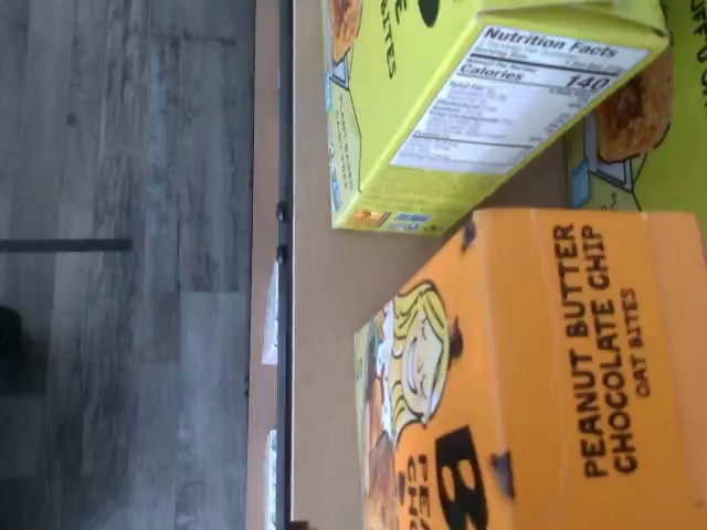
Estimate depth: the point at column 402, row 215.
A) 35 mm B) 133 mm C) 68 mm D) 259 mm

D) 259 mm

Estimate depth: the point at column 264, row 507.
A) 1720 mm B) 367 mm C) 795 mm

C) 795 mm

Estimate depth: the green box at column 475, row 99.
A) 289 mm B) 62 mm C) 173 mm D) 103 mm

C) 173 mm

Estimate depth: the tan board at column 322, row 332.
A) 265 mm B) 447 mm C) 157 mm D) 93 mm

A) 265 mm

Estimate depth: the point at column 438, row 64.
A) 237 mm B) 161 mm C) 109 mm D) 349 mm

B) 161 mm

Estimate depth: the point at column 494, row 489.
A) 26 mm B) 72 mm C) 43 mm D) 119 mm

D) 119 mm

